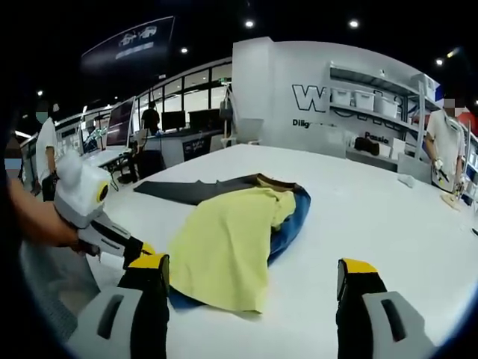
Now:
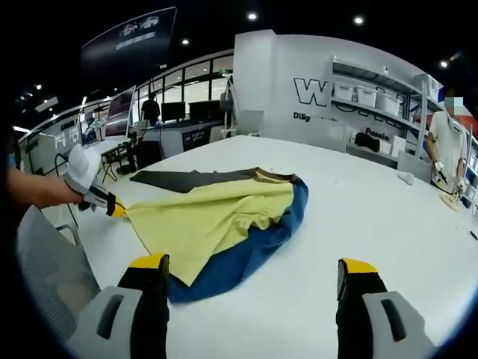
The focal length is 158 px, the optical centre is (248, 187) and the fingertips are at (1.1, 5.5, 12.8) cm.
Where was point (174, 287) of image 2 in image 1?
[177, 294]
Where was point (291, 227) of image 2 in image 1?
[289, 233]
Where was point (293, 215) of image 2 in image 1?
[293, 222]
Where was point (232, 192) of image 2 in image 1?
[236, 202]
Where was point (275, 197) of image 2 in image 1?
[278, 205]
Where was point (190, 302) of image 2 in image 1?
[192, 308]
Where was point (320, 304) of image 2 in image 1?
[319, 306]
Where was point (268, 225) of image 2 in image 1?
[270, 233]
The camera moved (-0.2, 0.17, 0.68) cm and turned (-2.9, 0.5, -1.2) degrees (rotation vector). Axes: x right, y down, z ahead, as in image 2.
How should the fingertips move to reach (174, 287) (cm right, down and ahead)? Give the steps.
Match in image 1: (177, 294)
Lens distortion: too large to triangulate
Depth ~ 17.1 cm
Right of the camera ~ -10.3 cm
Down from the camera ~ 14.0 cm
Offset = (right, down, depth) - fingertips = (-10.3, 14.0, 17.1) - (1.1, 5.5, 12.8) = (-11.4, 8.5, 4.3) cm
Between the fingers? no
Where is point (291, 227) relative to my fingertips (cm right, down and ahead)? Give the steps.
Match in image 1: (289, 233)
Lens distortion: small
Corrected for the turn = (289, 233) rotated by (2.9, -0.5, 1.2) degrees = (286, 225)
Disparity in x = 286 - 291 = -5 px, too small to triangulate
Depth ~ 25.7 cm
Right of the camera ~ 7.4 cm
Down from the camera ~ 6.9 cm
Offset = (right, down, depth) - fingertips = (7.4, 6.9, 25.7) - (1.1, 5.5, 12.8) = (6.3, 1.4, 12.9) cm
Between the fingers? no
